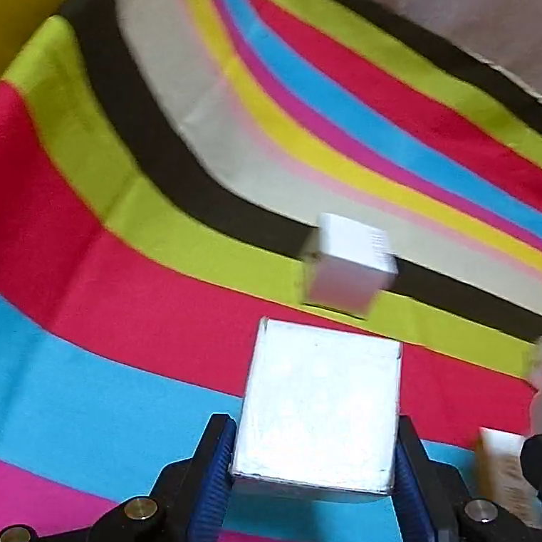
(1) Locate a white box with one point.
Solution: (x=323, y=417)
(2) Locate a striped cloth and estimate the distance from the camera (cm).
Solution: (x=45, y=317), 17 centimeters
